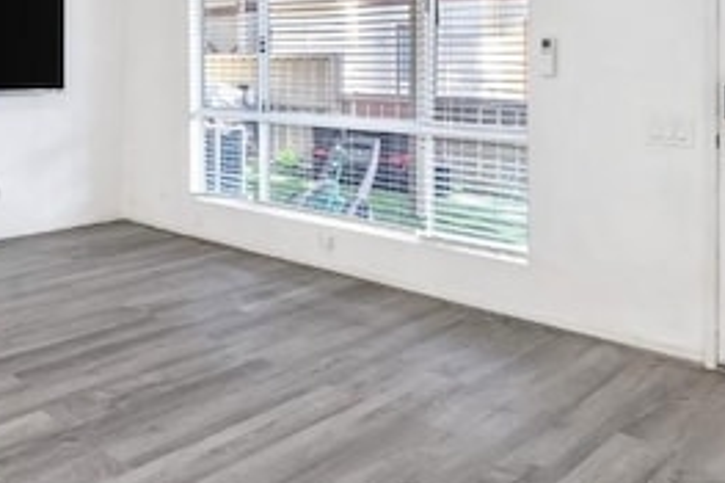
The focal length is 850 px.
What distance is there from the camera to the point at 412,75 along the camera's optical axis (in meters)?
4.86

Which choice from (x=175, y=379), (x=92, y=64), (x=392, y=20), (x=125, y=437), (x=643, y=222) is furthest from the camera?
(x=92, y=64)

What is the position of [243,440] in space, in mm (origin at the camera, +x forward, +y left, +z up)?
(2947, 421, -678)

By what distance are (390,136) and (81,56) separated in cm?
263

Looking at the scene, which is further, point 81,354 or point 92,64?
point 92,64

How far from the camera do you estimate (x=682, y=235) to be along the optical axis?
399 centimetres

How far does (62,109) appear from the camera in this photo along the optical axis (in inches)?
239

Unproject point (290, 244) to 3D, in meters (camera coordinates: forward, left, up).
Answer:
(5.51, 0.49, -0.01)

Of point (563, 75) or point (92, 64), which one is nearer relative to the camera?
point (563, 75)

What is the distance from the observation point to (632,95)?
13.2 ft

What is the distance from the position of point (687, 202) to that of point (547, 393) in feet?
3.62

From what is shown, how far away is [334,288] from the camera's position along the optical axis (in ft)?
16.2

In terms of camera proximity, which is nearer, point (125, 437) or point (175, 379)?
point (125, 437)

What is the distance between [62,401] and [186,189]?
314 centimetres

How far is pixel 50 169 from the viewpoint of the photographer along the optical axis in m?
6.06

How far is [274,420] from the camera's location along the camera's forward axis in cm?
312

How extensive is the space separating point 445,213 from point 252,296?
1.17 meters

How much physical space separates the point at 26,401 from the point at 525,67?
287 cm

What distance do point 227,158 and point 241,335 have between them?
2254 mm

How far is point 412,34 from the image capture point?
15.8ft

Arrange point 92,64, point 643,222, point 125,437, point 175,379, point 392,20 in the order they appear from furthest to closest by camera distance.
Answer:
point 92,64, point 392,20, point 643,222, point 175,379, point 125,437

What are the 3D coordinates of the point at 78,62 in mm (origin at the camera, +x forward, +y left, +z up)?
(6124, 2155, 1358)

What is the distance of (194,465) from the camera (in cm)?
275
